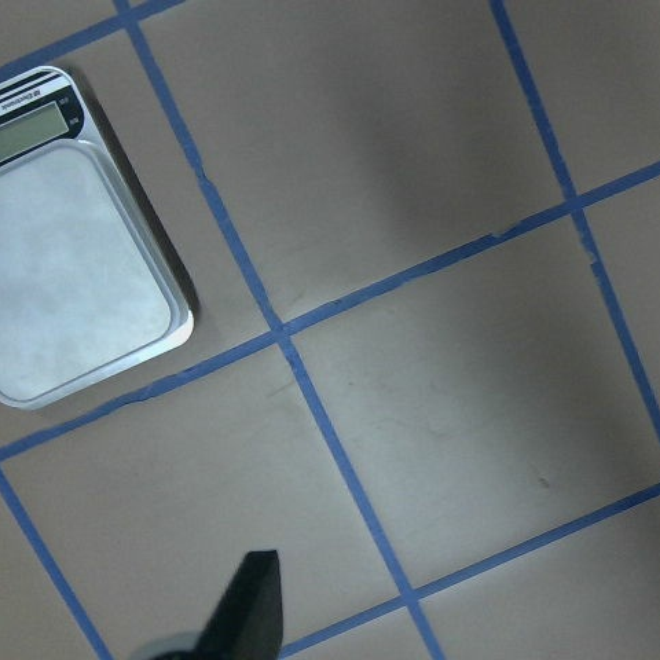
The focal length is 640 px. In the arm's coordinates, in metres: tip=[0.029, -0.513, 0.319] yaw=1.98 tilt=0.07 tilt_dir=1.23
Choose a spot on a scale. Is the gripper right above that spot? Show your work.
Scale: pixel (81, 301)
Going straight down, the gripper lands at: (414, 343)
Gap right in the image ~ -0.228 m
Gap up in the image ~ 0.037 m
Image right, in the arm's axes = (cos(yaw), sin(yaw)) = (cos(1.98), sin(1.98)) = (-0.398, 0.917)
Image up, in the arm's axes = (-sin(yaw), cos(yaw)) = (-0.917, -0.398)
Move = gap right * image right + gap up * image up = -0.228 * (-0.398, 0.917) + 0.037 * (-0.917, -0.398) = (0.057, -0.224) m
Target = tip + move = (0.029, -0.513) + (0.057, -0.224) = (0.086, -0.737) m
Length of the move = sqrt(0.057**2 + (-0.224)**2) = 0.231 m
Lined up (within 0.02 m)? 0.231 >= 0.02, so no
